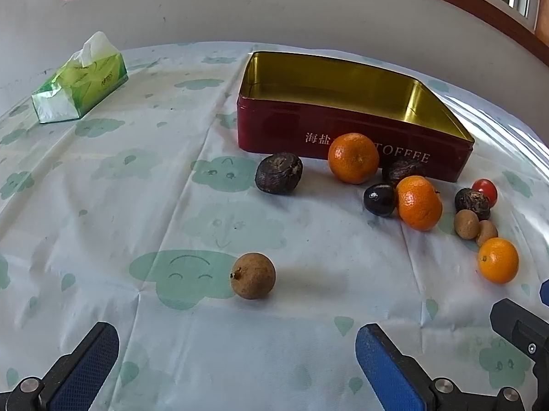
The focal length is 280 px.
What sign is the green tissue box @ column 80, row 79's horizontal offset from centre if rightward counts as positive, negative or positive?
negative
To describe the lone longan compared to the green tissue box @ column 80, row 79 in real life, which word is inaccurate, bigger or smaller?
bigger
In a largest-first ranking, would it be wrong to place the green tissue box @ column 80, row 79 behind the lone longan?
yes
